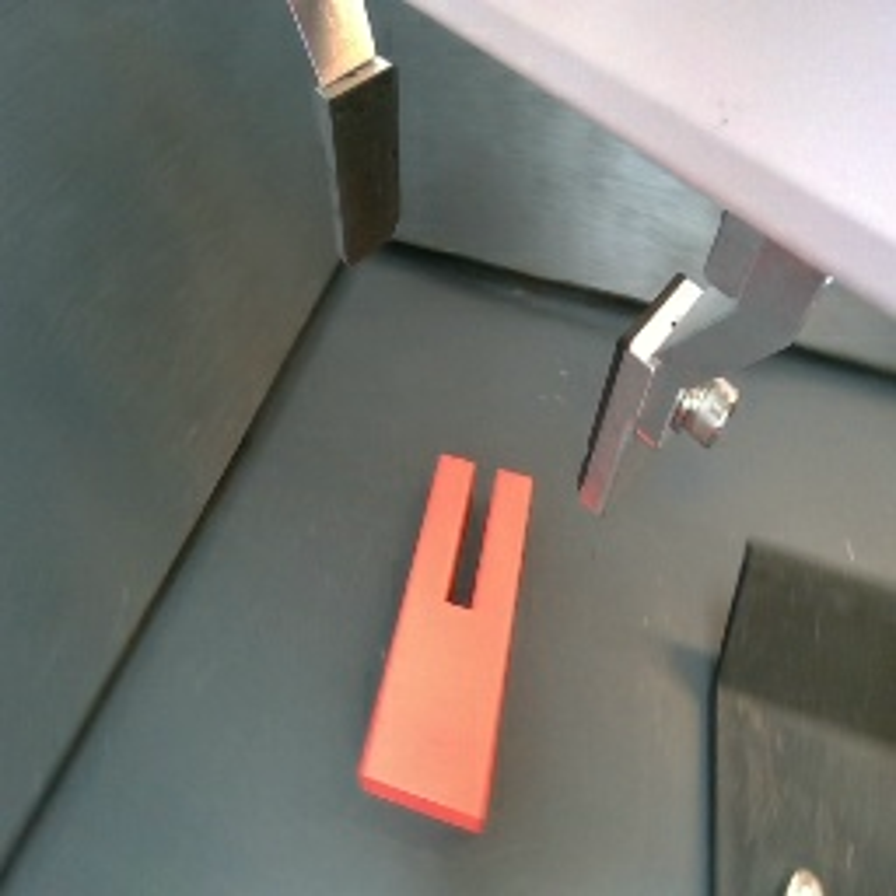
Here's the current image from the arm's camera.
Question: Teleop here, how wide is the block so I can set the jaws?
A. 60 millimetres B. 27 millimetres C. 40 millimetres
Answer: C

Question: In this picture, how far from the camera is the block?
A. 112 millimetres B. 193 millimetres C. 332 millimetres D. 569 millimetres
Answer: B

